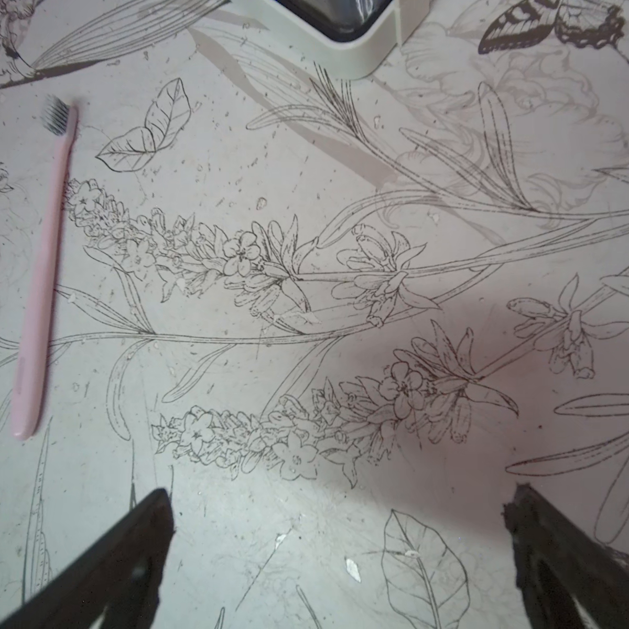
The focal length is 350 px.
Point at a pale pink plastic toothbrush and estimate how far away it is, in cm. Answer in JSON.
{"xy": [60, 114], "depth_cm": 20.8}
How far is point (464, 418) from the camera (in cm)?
14.9
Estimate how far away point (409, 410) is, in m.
0.154
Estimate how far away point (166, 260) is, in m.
0.191
